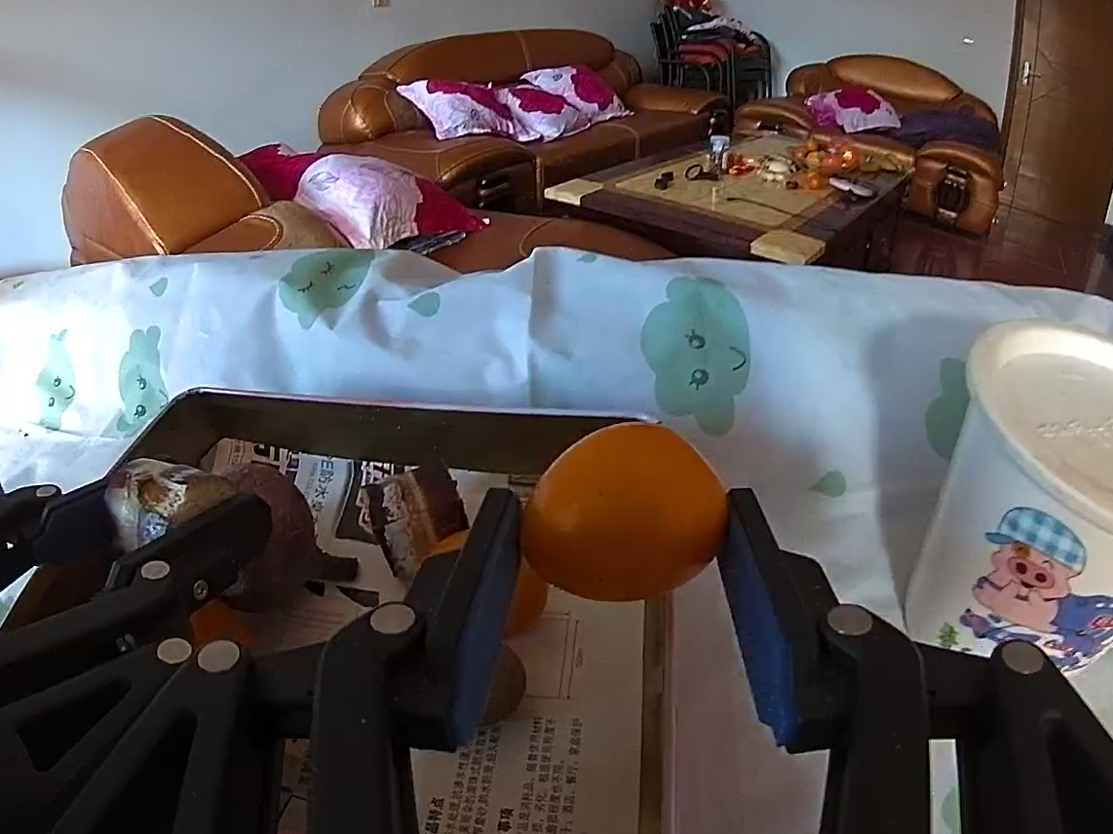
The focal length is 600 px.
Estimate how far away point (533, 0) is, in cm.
307.4
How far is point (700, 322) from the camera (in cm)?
24.0
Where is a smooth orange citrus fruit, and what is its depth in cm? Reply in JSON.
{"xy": [627, 512], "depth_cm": 10.1}
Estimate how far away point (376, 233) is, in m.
1.23
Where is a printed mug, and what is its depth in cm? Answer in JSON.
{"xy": [1097, 490], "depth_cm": 9.6}
